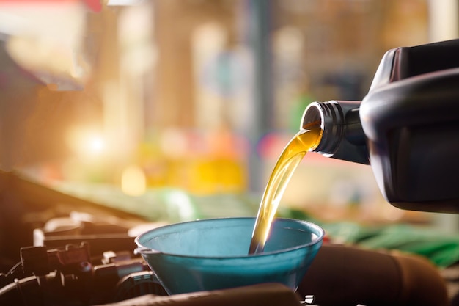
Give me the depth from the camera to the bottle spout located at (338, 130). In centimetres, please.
62.5
